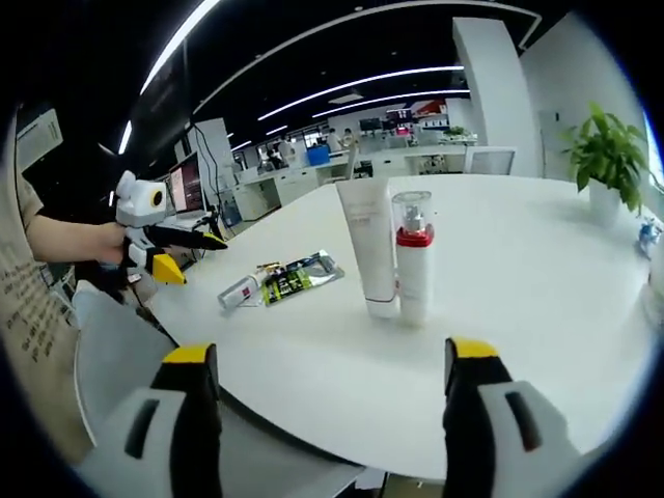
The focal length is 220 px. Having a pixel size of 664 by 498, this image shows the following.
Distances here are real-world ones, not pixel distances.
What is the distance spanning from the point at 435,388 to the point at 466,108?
697.5 centimetres

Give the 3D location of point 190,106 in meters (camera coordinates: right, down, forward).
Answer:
(-0.416, -0.422, 0.446)

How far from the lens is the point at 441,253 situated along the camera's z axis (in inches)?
15.36

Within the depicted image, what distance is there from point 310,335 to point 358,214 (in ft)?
0.591

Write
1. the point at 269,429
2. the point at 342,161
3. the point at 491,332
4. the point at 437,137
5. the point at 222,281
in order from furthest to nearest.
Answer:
the point at 437,137 > the point at 342,161 > the point at 222,281 > the point at 491,332 > the point at 269,429

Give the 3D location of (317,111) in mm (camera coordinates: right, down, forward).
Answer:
(-353, -3901, 5361)

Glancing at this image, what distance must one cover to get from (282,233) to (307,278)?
32.2cm

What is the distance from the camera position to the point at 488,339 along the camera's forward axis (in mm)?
198

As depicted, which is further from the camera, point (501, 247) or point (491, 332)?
point (501, 247)

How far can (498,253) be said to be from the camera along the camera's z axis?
333 mm

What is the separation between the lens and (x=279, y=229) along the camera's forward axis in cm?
75.5

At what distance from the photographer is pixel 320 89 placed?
4129 millimetres

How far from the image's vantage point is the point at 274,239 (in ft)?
2.224

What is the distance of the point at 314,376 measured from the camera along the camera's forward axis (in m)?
0.228

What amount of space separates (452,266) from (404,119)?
502.1 centimetres

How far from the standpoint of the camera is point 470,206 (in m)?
0.554

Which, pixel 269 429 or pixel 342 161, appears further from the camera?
pixel 342 161

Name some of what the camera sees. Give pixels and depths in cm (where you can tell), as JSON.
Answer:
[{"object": "red collar", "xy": [415, 238], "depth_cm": 20.6}, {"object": "small bottle", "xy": [240, 293], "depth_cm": 39.3}, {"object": "plant", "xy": [604, 156]}]
